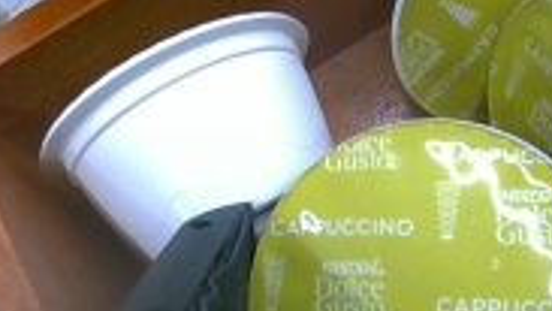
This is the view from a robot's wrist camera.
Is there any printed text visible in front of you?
Yes, there is white lettering printed on the green lids.

Would you say pixel (85,67) is behind pixel (535,221), depth-wise, from the camera's view? (yes/no)
yes

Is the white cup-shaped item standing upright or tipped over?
It is tipped over at an angle, with its white side facing me.

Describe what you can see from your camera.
I see several coffee capsules with green lids marked Cappuccino and Dolce Gusto, and a white plastic cup-shaped capsule lying among them. They are on a brown surface with raised brown edges, like a box or drawer. A dark gripper finger reaches in from the bottom of the view.

Is the capsule @ (435,306) farther from the camera than pixel (276,7)? (yes/no)
no

